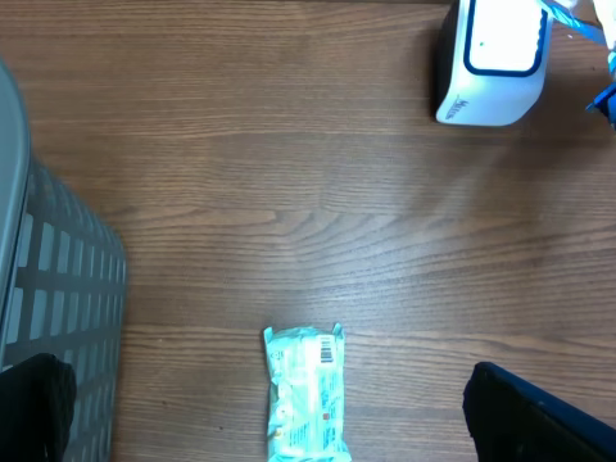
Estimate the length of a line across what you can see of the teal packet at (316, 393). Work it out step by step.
True span: about 6.8 cm
Edge pixels: (270, 396), (343, 392)
Span in the image = sqrt((343 - 270)^2 + (396 - 392)^2) = 73 px
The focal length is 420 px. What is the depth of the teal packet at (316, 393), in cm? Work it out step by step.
Distance from the camera = focal length * true span / span in the image = 420 * 6.8 / 73 = 39.1 cm
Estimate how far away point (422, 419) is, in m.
0.40
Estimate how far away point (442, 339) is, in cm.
41.4
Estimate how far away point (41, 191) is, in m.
0.21
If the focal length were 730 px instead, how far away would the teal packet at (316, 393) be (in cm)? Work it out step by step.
Distance from the camera = focal length * true span / span in the image = 730 * 6.8 / 73 = 68.0 cm
